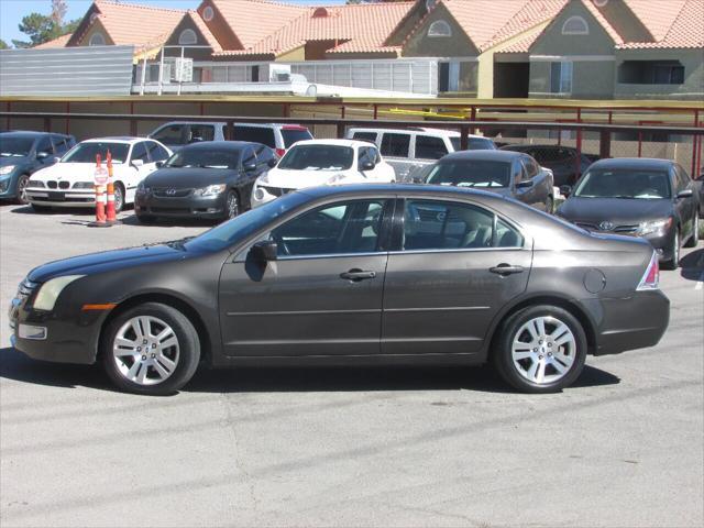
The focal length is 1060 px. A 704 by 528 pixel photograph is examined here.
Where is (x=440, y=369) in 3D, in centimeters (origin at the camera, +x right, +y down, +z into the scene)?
(73, 86, 873)

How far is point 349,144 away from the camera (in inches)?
790

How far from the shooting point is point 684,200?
16.3m

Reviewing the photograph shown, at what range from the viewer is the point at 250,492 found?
580 cm

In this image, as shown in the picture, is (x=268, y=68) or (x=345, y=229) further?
(x=268, y=68)

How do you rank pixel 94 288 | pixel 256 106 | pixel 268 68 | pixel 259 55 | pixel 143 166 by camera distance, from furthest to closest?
pixel 259 55, pixel 268 68, pixel 256 106, pixel 143 166, pixel 94 288

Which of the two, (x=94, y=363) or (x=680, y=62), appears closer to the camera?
(x=94, y=363)

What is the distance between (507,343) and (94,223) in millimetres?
13260

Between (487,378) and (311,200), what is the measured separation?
205 centimetres

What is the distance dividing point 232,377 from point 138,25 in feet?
238

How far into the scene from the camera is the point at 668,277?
1484 centimetres

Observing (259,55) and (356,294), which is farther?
(259,55)

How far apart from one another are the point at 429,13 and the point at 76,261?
55.7m

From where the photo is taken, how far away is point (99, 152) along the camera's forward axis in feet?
70.8

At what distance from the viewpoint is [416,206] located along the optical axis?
7801 mm

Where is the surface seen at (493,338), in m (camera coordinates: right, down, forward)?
(1.04, 0.55, 7.81)

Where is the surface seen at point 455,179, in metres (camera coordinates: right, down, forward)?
(1.71, -1.39, 17.50)

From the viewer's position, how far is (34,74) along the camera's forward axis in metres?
48.0

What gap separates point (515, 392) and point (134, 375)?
2.80m

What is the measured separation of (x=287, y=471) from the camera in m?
6.14

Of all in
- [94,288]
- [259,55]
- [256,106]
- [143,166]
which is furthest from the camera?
[259,55]

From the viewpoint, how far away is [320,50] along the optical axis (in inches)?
2635

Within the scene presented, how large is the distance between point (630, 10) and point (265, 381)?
169ft
